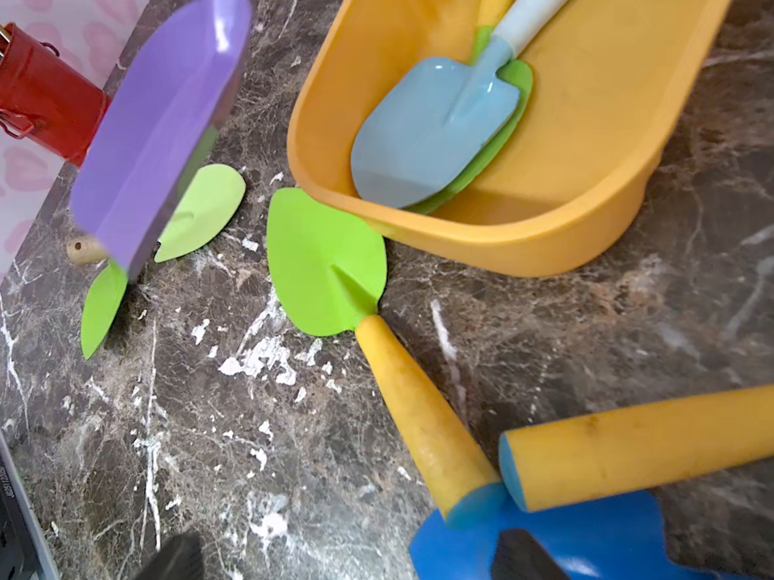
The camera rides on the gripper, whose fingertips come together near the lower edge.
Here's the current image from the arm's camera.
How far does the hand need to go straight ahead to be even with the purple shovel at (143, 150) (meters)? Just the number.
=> 0.083
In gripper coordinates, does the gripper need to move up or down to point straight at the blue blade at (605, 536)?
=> down
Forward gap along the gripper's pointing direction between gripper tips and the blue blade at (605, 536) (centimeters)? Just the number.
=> 4.0
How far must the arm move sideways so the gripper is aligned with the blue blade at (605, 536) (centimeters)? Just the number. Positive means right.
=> 9.1
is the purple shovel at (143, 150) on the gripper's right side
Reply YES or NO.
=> NO
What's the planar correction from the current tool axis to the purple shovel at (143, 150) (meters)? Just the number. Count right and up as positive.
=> -0.064, 0.069
